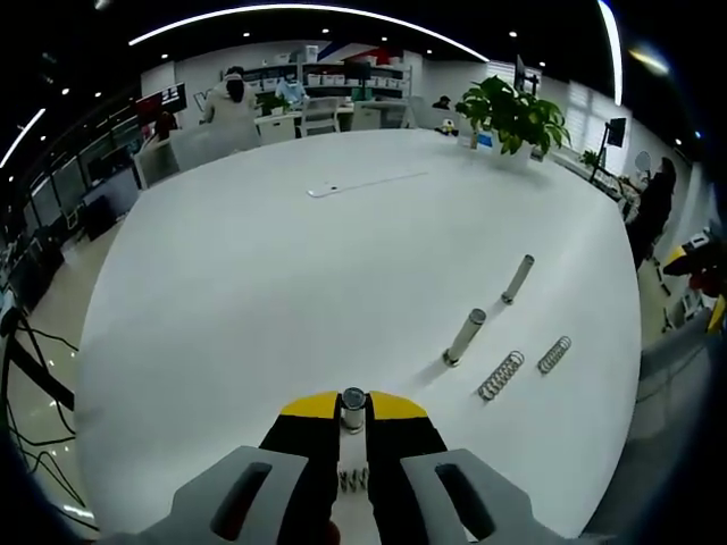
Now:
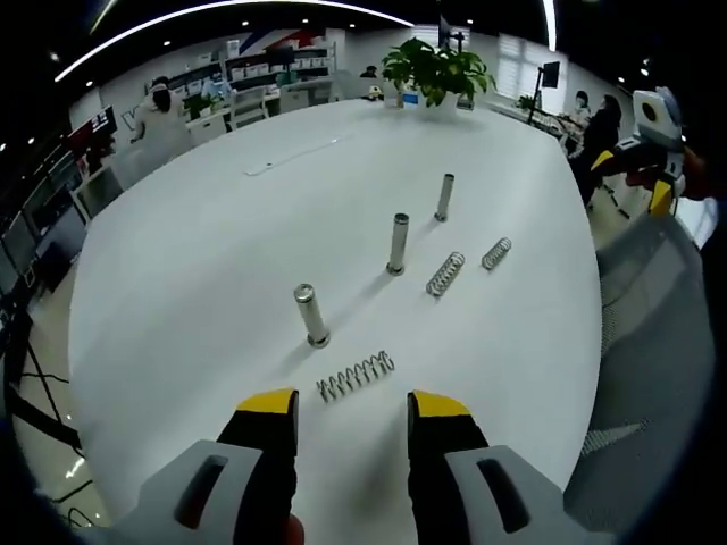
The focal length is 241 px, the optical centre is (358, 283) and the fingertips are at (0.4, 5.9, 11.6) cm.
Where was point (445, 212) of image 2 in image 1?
[514, 295]
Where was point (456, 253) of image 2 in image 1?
[516, 352]
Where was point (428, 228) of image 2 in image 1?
[494, 311]
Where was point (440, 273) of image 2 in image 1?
[496, 374]
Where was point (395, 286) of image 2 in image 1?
[447, 379]
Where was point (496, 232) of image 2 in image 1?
[558, 325]
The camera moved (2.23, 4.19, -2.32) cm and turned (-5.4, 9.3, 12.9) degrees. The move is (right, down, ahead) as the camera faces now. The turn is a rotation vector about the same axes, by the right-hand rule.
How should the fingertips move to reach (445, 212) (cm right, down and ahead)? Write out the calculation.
Same point in image 1: (514, 295)
Lens distortion: too large to triangulate
Depth ≈ 26.3 cm
Right of the camera ≈ 10.3 cm
Down from the camera ≈ -8.3 cm
From the fingertips = (right, down, depth) − fingertips = (10.3, -8.3, 26.3) − (0.4, 5.9, 11.6) = (9.9, -14.2, 14.7) cm
If I closed now, would that point be between the fingertips? no
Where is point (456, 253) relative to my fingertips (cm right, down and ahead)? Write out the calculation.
Same point in image 1: (516, 352)
Lens distortion: too large to triangulate
Depth ≈ 21.5 cm
Right of the camera ≈ 9.3 cm
Down from the camera ≈ -2.8 cm
From the fingertips = (right, down, depth) − fingertips = (9.3, -2.8, 21.5) − (0.4, 5.9, 11.6) = (8.9, -8.7, 9.9) cm
If I closed now, would that point be between the fingertips? no
